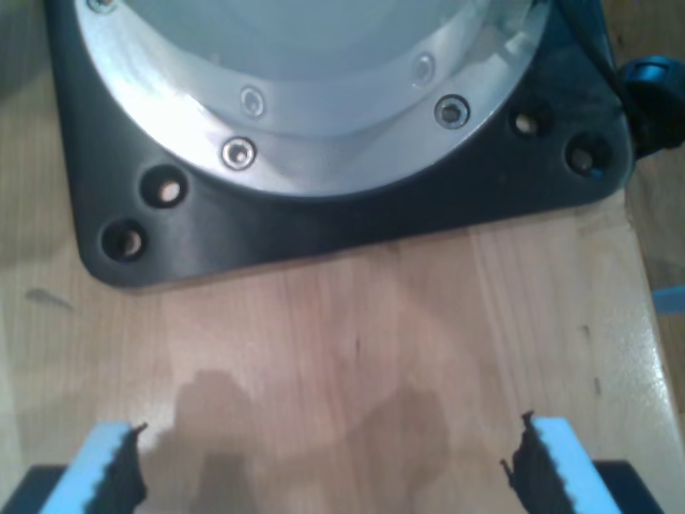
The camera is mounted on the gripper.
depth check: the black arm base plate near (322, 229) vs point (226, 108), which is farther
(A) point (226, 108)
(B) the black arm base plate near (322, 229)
(B)
